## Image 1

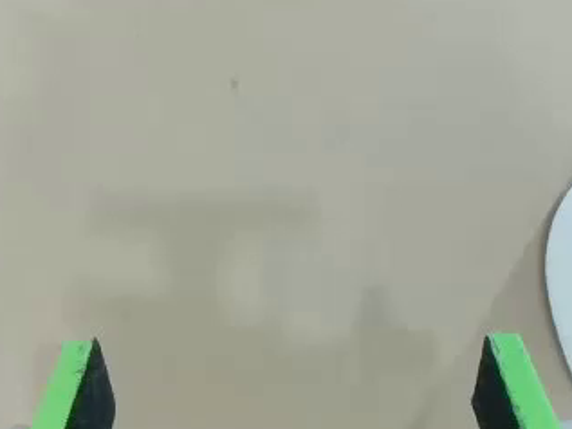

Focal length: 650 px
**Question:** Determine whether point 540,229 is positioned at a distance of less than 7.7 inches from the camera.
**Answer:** no

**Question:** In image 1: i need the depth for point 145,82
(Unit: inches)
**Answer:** 9.9

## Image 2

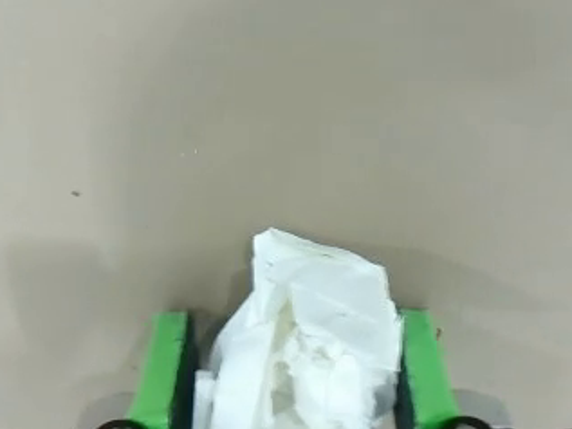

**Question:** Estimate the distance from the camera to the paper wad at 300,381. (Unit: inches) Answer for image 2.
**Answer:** 4.9

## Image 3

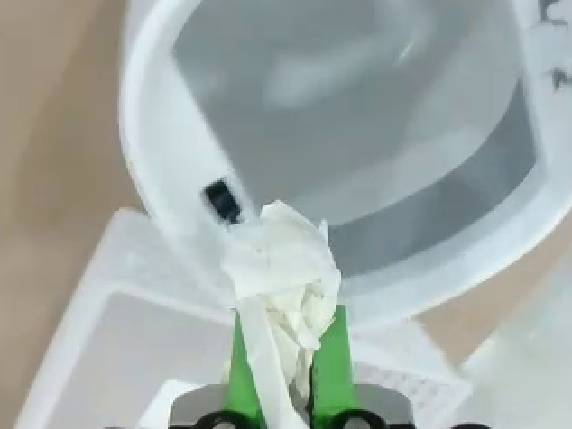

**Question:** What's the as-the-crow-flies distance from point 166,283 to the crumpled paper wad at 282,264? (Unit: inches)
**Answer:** 6.0

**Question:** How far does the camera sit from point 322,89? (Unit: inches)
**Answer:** 11.6

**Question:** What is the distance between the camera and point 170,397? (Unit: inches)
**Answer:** 15.7

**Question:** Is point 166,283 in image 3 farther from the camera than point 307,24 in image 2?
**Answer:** yes

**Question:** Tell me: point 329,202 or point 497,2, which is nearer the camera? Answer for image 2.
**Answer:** point 497,2

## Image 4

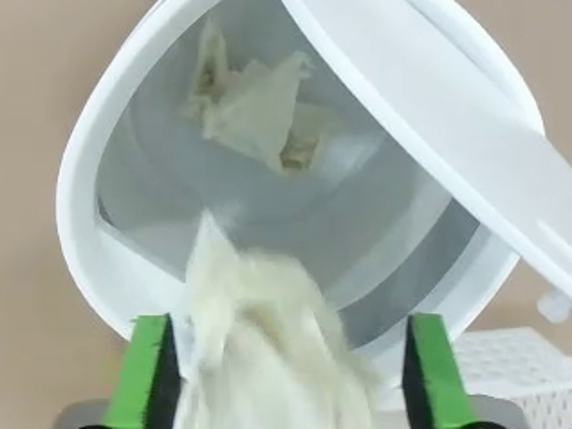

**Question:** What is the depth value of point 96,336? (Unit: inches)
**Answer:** 13.3

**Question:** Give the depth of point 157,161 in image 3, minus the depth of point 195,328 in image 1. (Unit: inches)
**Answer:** -3.4

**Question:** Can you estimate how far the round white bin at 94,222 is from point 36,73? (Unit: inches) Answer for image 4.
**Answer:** 5.5

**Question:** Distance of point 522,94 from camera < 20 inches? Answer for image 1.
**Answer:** yes

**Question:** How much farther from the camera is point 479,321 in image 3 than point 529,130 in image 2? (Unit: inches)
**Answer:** 11.9

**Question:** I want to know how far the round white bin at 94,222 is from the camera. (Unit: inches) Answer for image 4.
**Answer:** 7.0

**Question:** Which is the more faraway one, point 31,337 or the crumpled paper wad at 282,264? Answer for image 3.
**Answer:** point 31,337

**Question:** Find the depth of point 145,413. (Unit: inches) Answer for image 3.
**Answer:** 15.9

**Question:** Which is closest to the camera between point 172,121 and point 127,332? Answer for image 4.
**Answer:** point 127,332

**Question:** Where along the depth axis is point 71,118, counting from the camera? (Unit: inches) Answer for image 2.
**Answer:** 5.1

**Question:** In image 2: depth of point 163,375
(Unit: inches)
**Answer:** 4.7

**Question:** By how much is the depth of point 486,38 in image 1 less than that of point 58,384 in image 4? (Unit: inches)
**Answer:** 2.8

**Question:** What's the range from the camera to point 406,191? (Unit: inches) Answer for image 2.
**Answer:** 5.2

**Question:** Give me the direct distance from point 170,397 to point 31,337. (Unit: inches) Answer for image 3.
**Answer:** 3.7

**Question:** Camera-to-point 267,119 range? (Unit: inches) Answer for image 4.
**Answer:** 11.3

